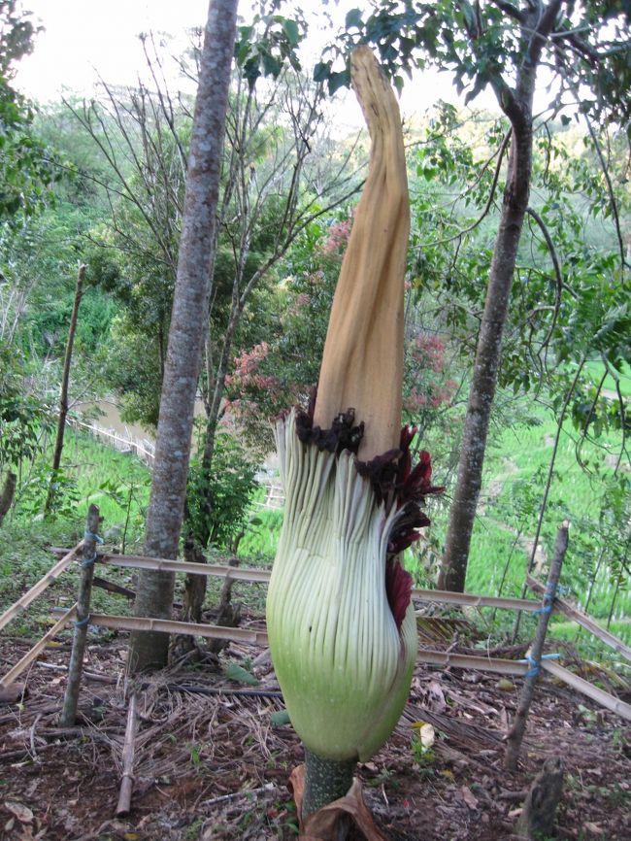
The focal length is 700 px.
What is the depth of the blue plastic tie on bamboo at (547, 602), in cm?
217.2
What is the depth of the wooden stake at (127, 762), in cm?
192.7
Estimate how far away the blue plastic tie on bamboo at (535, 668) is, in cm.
216.6
